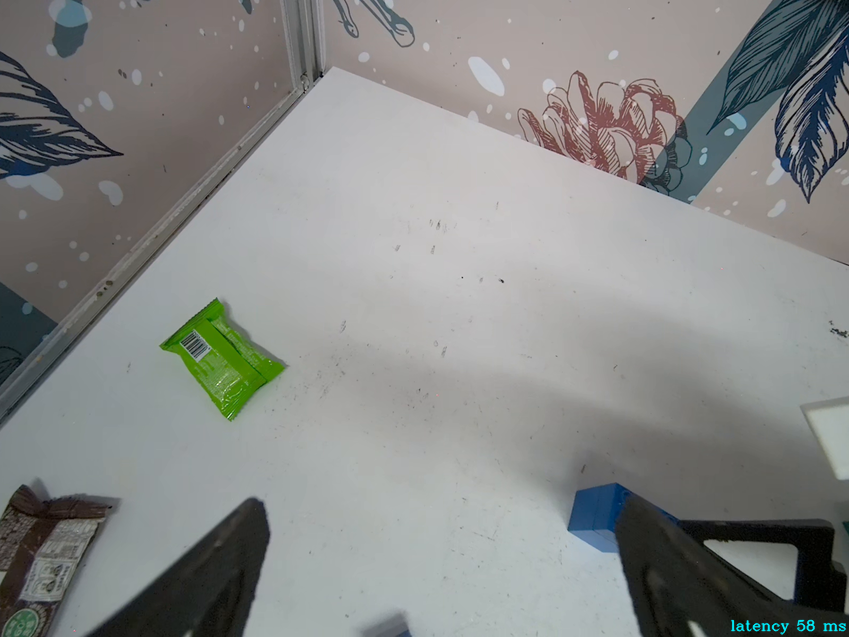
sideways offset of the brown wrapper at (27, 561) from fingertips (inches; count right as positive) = -10
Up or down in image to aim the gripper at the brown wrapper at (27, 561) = down
